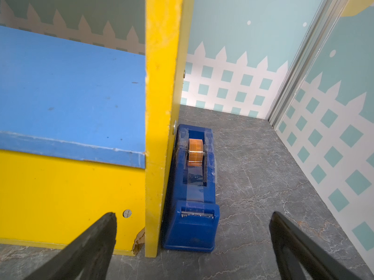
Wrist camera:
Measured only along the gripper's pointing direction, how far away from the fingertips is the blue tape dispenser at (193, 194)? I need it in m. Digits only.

0.070

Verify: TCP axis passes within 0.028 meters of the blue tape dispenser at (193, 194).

Nope

